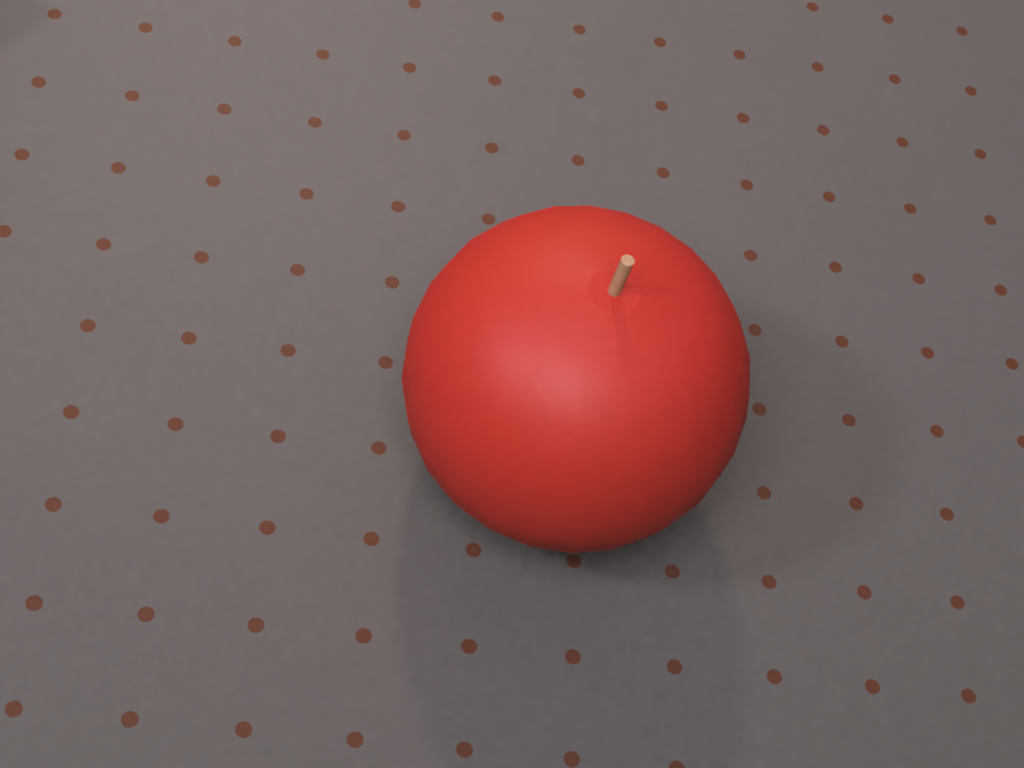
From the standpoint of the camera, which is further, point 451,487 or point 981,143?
point 981,143

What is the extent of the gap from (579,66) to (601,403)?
0.147 m

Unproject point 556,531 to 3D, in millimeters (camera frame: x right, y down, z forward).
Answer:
(9, 28, 313)

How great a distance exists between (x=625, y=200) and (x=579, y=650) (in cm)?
11.8

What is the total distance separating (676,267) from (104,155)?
143mm

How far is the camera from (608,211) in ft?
1.068

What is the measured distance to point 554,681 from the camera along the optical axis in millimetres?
332

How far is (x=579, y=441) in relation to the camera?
299mm

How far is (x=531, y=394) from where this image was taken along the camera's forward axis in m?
0.299

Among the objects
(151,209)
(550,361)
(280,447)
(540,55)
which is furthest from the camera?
(540,55)

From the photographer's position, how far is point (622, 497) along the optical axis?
30.6cm

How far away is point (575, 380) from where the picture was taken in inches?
11.73

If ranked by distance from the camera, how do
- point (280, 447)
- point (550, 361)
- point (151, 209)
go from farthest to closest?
point (151, 209) → point (280, 447) → point (550, 361)

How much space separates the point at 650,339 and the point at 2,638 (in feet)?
0.448

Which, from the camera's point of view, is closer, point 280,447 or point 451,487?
point 451,487

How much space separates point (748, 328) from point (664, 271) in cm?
8.1

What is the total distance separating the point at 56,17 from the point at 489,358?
0.534ft

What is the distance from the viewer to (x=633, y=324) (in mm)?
302

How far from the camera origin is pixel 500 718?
0.326 meters

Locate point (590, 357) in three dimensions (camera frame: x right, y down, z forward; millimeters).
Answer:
(14, -5, 298)

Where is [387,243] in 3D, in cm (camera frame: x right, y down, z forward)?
(-2.9, -3.2, 37.9)

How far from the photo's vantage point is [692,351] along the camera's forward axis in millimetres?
306
